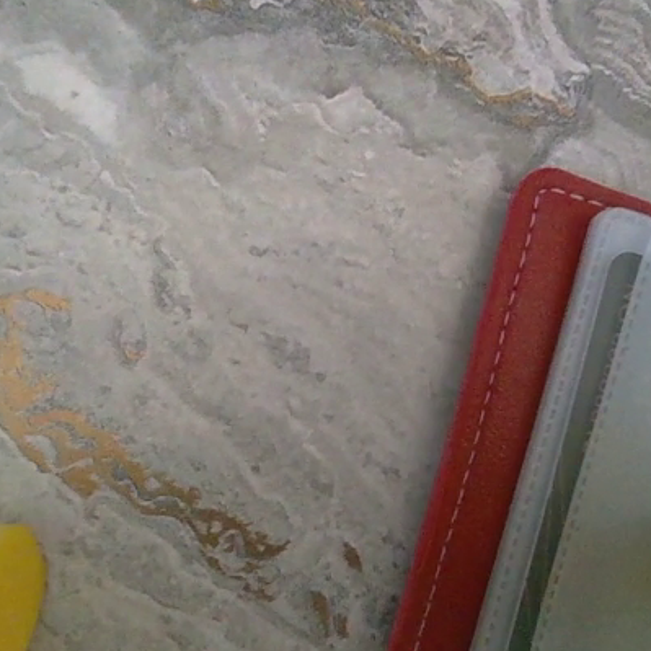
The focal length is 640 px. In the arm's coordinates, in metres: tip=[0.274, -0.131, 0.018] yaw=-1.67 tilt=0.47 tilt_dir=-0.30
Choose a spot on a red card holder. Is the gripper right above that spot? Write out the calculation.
Red card holder: at (555, 206)
Where the gripper would land: (349, 549)
Offset right in the picture ≈ 0.032 m
Offset up in the picture ≈ 0.052 m
Picture right, in the arm's axes = (cos(yaw), sin(yaw)) = (cos(-1.67), sin(-1.67)) = (-0.099, -0.995)
Picture up, in the arm's axes = (-sin(yaw), cos(yaw)) = (0.995, -0.099)
Move = offset right × picture right + offset up × picture up = 0.032 × (-0.099, -0.995) + 0.052 × (0.995, -0.099) = (0.049, -0.037) m
New position = tip + move = (0.274, -0.131) + (0.049, -0.037) = (0.323, -0.168) m
Distance to move = √(0.049² + (-0.037)²) = 0.061 m
Lined up (within 0.02 m)? 0.061 ≥ 0.02, so no
